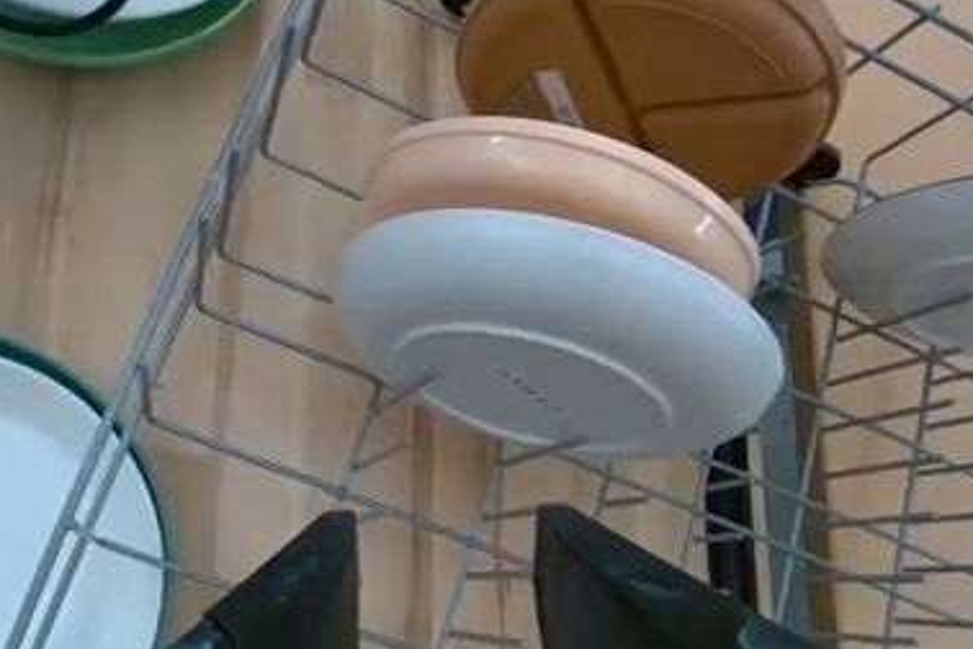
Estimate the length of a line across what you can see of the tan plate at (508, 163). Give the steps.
Actual size ~ 15.0 cm
Edges: (376, 157), (745, 227)
Size in pixels = sqrt((745 - 376)**2 + (227 - 157)**2) = 376 px
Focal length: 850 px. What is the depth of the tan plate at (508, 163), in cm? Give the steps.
Distance = focal length * actual size / size in pixels = 850 * 15.0 / 376 = 33.9 cm
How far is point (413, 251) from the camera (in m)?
0.313
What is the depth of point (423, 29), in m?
0.557
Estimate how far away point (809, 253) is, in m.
0.587
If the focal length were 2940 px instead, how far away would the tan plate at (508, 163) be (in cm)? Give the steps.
Distance = focal length * actual size / size in pixels = 2940 * 15.0 / 376 = 117.3 cm
